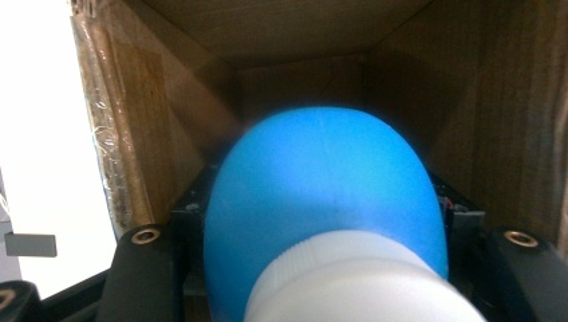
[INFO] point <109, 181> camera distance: 6cm
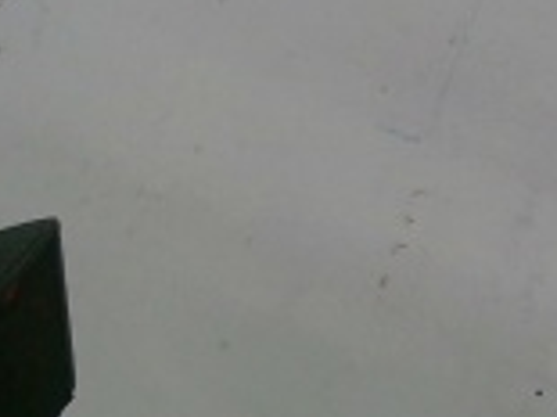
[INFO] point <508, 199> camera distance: 24cm
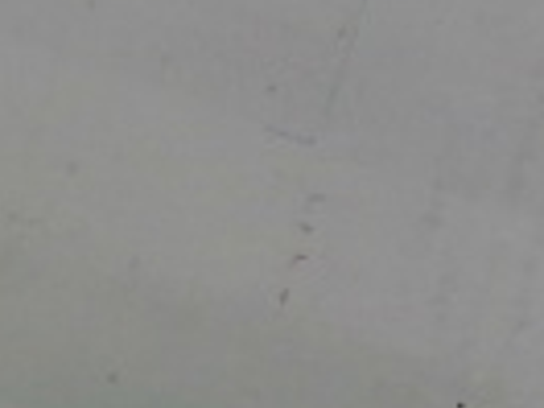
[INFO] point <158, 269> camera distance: 27cm
